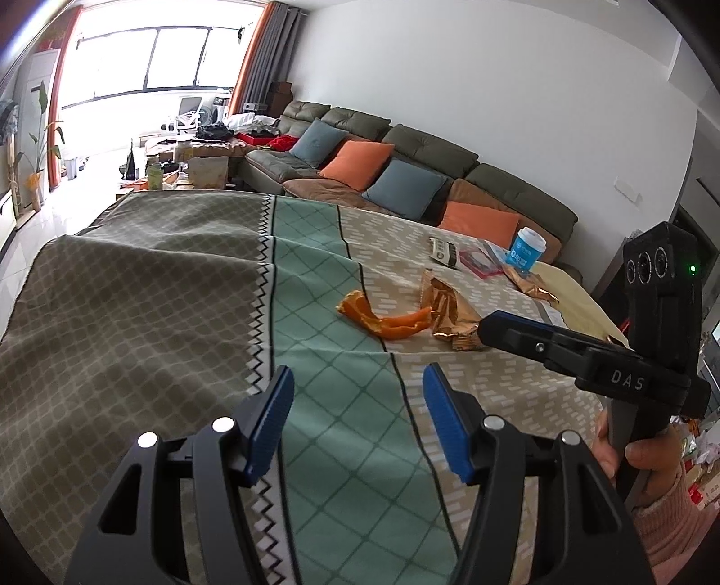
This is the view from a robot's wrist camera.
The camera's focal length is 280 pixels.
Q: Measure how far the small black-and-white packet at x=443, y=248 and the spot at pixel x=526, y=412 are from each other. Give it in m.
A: 0.227
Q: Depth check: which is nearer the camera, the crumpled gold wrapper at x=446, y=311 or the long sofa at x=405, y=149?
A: crumpled gold wrapper
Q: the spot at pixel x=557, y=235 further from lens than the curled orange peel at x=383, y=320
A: Yes
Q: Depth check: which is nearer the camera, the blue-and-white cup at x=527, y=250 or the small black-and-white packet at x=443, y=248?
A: small black-and-white packet
